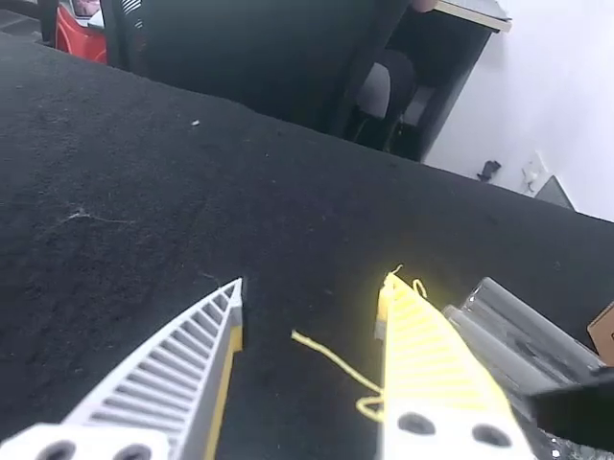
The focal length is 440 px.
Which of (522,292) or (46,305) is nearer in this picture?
(46,305)

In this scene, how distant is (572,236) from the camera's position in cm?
41.1

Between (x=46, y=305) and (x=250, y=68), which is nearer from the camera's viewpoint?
(x=46, y=305)

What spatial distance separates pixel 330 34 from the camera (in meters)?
0.619

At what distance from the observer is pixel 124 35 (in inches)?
26.80

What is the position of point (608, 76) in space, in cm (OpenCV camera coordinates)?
(87.2, -41.1, 120.2)

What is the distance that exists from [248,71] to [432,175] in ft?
1.232

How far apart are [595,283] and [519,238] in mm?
68

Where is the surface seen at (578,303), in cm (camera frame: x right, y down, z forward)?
(22.0, 6.2, 33.9)

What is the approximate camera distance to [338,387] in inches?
9.24

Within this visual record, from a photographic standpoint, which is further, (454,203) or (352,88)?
(352,88)

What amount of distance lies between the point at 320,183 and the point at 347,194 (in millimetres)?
25

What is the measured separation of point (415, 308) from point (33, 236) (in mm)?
240

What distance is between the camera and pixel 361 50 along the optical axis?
0.635 metres

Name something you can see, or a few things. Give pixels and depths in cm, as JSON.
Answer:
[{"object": "bottle", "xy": [523, 327], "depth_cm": 25.9}]

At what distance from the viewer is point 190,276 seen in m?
0.267

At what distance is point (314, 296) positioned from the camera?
278 millimetres

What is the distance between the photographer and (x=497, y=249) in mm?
366
